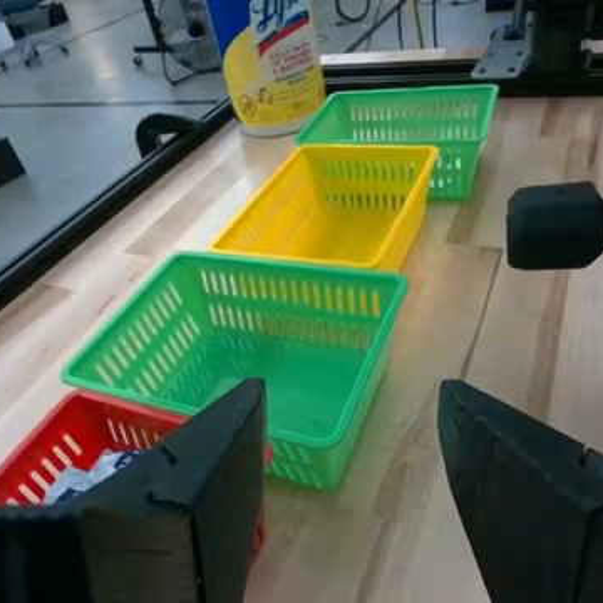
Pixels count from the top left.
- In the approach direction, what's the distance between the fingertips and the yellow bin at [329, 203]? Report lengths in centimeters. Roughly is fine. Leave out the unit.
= 35
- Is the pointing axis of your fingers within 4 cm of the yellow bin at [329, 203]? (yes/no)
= Yes.
